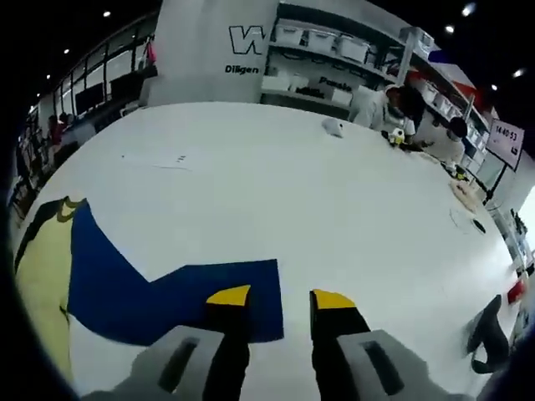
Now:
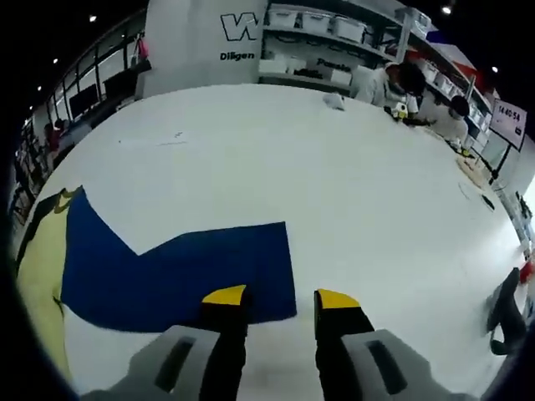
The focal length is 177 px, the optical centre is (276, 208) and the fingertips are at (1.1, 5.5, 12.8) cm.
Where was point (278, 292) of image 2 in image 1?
[269, 319]
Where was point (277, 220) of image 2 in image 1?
[270, 257]
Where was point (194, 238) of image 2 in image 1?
[196, 271]
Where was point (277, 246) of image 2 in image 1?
[270, 280]
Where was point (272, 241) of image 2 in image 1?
[266, 275]
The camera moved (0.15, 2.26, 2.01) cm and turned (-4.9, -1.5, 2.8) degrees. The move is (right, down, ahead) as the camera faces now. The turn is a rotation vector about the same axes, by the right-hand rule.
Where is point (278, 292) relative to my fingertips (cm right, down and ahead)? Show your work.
Match in image 1: (269, 319)
Lens distortion: too large to triangulate
Depth ≈ 12.8 cm
Right of the camera ≈ 0.1 cm
Down from the camera ≈ 6.6 cm
From the fingertips = (right, down, depth) - fingertips = (0.1, 6.6, 12.8) - (1.1, 5.5, 12.8) = (-1.0, 1.1, 0.0) cm
Between the fingers? maybe
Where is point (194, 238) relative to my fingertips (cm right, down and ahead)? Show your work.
Match in image 1: (196, 271)
Lens distortion: too large to triangulate
Depth ≈ 14.7 cm
Right of the camera ≈ -7.5 cm
Down from the camera ≈ 2.7 cm
From the fingertips = (right, down, depth) - fingertips = (-7.5, 2.7, 14.7) - (1.1, 5.5, 12.8) = (-8.6, -2.8, 1.9) cm
Between the fingers? no
